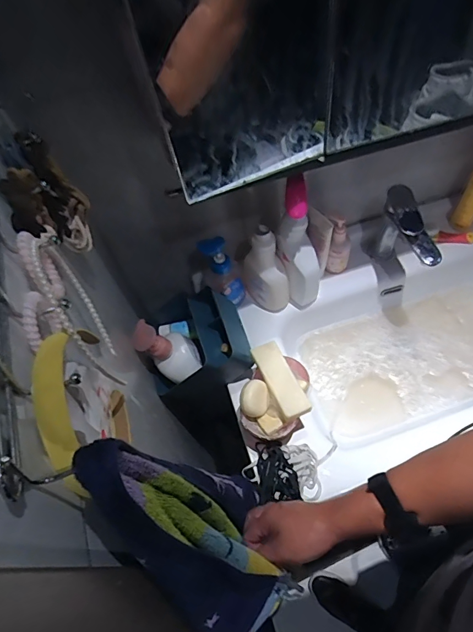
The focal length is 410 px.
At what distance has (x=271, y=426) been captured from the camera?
65.5cm

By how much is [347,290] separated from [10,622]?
0.84m

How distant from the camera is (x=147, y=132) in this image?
0.63 m

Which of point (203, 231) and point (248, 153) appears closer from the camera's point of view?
point (248, 153)

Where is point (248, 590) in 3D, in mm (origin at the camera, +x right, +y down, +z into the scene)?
(11, 275, 373)

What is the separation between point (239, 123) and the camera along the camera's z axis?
1.657 feet

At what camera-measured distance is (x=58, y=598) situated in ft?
0.65

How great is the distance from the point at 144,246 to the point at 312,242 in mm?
310

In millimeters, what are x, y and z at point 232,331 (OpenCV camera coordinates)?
(-4, 31, 736)

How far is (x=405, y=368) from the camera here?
844 millimetres

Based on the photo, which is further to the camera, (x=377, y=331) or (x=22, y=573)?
(x=377, y=331)

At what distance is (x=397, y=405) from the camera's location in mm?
799

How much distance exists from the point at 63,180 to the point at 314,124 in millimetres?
302

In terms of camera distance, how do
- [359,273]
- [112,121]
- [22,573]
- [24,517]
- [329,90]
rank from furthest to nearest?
[359,273], [112,121], [329,90], [24,517], [22,573]

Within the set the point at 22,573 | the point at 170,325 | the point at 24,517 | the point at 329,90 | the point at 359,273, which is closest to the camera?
the point at 22,573

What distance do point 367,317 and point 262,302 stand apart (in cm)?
25.6

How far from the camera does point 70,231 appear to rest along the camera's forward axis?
1.596 feet

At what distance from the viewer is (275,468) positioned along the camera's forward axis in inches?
25.17

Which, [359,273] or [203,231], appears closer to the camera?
[203,231]

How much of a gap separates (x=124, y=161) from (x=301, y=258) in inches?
12.53

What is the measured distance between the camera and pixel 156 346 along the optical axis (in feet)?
2.25

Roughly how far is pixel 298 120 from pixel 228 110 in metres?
0.10

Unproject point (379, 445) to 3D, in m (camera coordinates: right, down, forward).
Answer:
(0.257, 0.233, 0.684)
